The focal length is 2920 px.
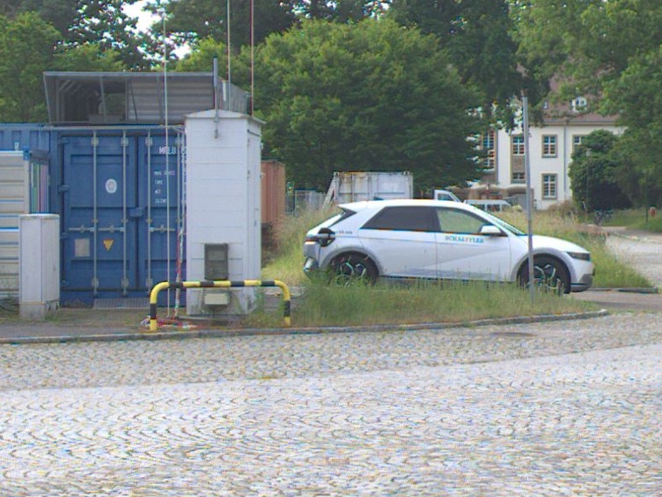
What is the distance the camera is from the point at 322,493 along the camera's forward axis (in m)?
16.2

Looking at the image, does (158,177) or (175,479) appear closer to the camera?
(175,479)

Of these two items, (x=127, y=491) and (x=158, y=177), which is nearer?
(x=127, y=491)

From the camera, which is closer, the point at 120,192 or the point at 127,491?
the point at 127,491

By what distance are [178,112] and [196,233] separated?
1.77 m

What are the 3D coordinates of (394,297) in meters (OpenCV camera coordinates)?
(0.83, 0.64, 37.75)

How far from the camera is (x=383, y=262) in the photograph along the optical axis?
150ft

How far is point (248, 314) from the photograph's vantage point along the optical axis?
37.1 m

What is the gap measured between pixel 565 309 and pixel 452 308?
2073 millimetres

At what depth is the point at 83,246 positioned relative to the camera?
125 ft

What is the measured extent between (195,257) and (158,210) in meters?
0.84

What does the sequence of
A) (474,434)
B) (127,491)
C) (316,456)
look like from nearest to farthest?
1. (127,491)
2. (316,456)
3. (474,434)

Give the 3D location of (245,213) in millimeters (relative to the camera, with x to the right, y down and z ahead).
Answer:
(-1085, -444, 37130)

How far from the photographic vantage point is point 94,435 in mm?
19527

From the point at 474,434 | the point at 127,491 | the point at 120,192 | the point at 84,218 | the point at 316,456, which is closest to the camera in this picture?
the point at 127,491

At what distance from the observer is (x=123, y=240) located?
136 ft

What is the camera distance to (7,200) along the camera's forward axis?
3923 cm

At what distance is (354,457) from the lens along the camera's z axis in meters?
18.5

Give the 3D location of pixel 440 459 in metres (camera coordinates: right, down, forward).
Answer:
(0.68, 1.32, 18.30)

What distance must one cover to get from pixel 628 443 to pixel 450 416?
2509 millimetres

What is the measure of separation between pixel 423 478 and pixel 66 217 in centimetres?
2048

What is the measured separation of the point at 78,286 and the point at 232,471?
20551 millimetres

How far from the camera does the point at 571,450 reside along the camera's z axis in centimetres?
1892
